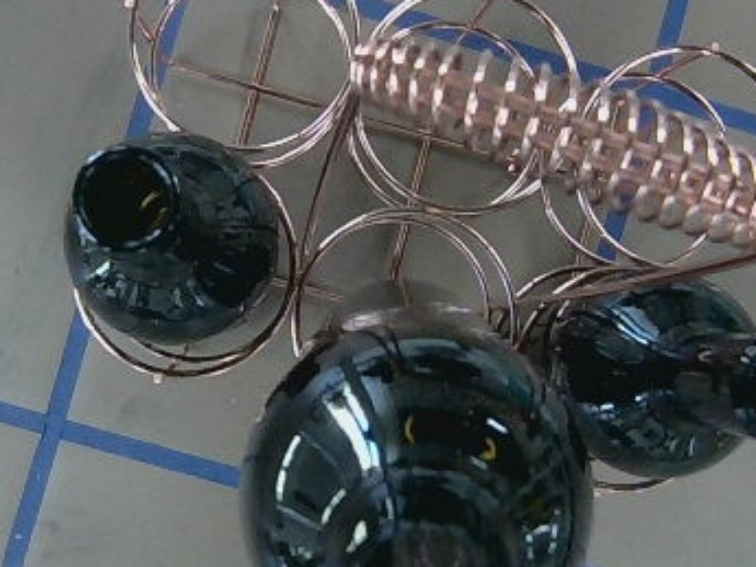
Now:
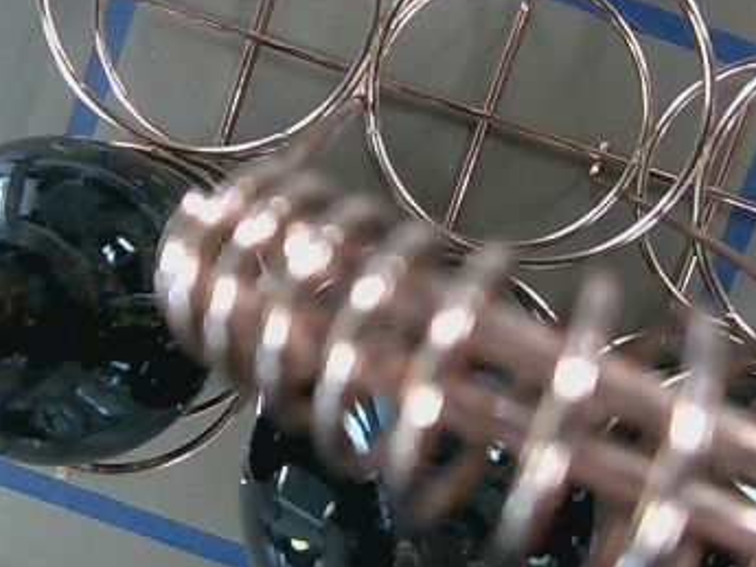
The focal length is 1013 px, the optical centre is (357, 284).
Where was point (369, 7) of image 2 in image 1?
[343, 58]
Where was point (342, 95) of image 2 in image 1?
[332, 113]
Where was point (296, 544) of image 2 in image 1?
moved
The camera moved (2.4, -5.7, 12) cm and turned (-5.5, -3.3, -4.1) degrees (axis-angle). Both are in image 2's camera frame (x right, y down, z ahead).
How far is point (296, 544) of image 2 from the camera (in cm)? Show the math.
In image 1: it moved, so can't triangulate
Depth ≈ 19.4 cm
